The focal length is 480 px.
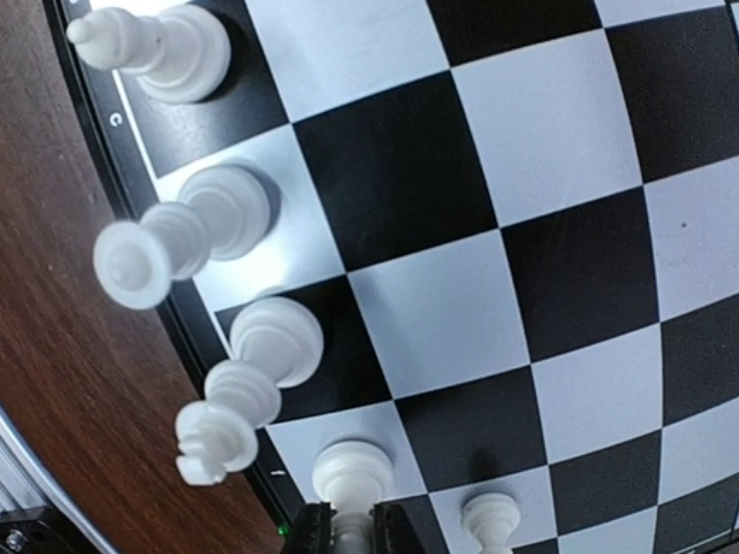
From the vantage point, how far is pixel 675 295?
9.2cm

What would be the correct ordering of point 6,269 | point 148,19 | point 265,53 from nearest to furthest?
1. point 148,19
2. point 265,53
3. point 6,269

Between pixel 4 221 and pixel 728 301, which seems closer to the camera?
pixel 728 301

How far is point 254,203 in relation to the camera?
8.8 cm

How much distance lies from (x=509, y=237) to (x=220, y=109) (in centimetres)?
6.2

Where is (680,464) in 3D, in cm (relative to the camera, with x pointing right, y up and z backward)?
(8.7, -5.2, -10.8)

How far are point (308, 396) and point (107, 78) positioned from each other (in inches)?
3.30

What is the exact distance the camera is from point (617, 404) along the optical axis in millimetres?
102

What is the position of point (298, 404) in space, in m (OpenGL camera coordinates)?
(-0.016, -0.030, -0.108)

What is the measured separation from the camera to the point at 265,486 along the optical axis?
11.8 centimetres

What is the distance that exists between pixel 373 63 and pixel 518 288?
52 millimetres

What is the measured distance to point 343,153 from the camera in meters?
0.088

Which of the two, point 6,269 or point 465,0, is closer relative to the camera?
point 465,0

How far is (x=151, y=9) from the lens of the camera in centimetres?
8.0

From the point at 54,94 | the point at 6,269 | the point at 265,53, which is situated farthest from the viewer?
the point at 6,269

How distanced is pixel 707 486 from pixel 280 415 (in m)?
0.126

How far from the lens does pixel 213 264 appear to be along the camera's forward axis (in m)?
0.098

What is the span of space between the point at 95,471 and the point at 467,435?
0.136 m

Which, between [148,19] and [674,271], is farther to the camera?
[674,271]

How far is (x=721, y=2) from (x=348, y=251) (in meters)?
0.096

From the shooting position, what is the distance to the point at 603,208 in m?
0.087

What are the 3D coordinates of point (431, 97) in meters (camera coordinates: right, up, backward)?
(0.012, 0.033, -0.083)

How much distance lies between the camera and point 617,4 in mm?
74
